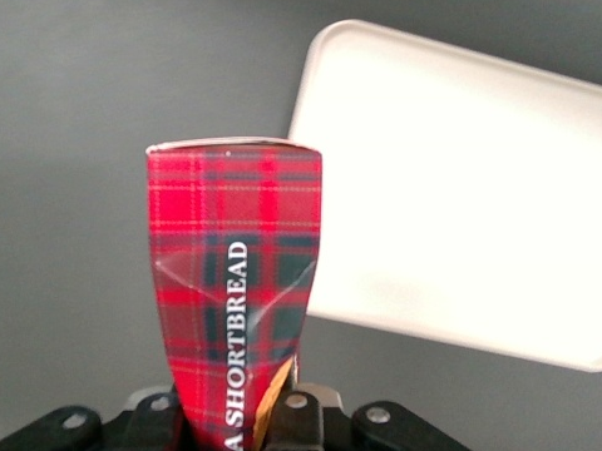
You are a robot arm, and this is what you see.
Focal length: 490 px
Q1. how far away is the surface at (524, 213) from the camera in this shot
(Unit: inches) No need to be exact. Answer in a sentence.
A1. The surface at (524, 213) sits 19 in from the camera.

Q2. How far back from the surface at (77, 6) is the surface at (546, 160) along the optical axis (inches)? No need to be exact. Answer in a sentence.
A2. The depth of the surface at (546, 160) exceeds that of the surface at (77, 6) by 3 in.

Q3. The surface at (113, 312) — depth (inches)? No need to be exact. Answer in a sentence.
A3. From where the picture was taken, the surface at (113, 312) is about 18 in away.

